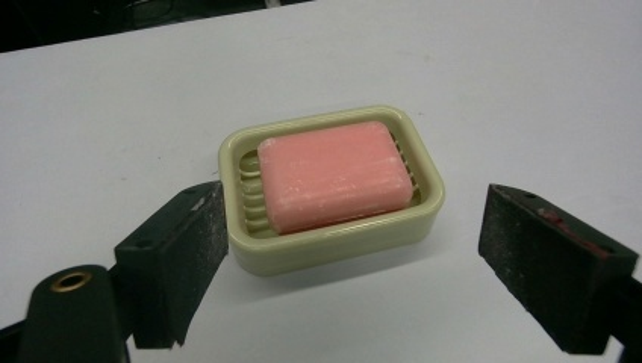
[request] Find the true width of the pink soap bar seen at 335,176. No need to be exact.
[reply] About 2 inches
